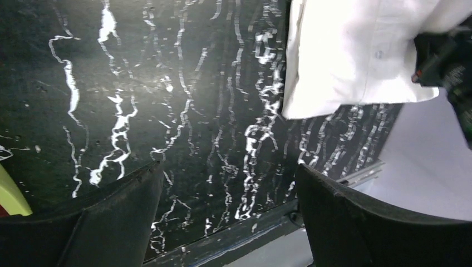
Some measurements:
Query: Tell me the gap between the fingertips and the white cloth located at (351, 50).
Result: about 12.8 inches
